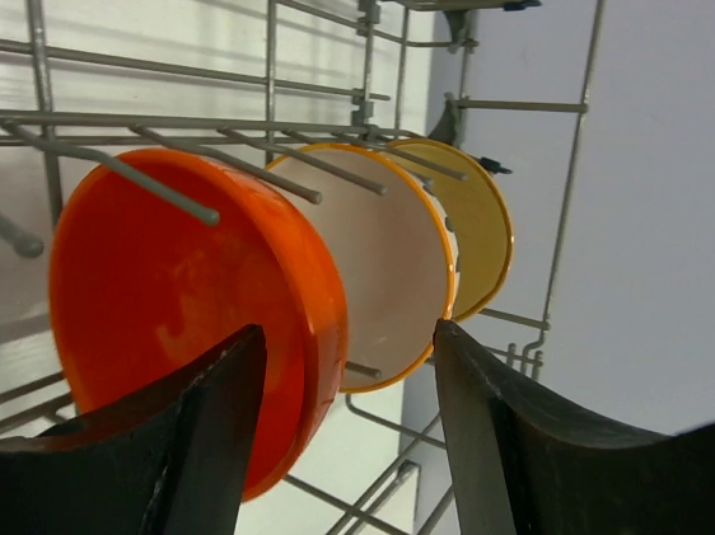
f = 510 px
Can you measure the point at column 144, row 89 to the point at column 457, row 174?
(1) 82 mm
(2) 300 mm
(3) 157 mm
(3) 157 mm

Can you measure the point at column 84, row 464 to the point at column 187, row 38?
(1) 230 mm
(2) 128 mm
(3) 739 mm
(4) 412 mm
(1) 230 mm

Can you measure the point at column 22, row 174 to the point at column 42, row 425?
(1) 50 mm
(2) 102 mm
(2) 102 mm

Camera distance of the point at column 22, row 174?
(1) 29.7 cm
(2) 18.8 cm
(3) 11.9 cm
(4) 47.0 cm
(2) 18.8 cm

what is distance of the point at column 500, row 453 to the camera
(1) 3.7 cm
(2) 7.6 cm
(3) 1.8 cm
(2) 7.6 cm

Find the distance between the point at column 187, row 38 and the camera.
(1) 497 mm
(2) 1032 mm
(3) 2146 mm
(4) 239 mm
(4) 239 mm

